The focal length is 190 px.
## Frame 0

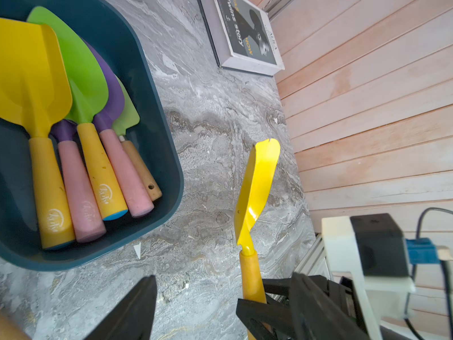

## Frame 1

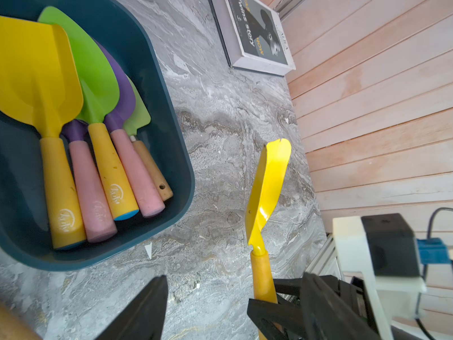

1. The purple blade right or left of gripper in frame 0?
left
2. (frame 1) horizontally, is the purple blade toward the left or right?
left
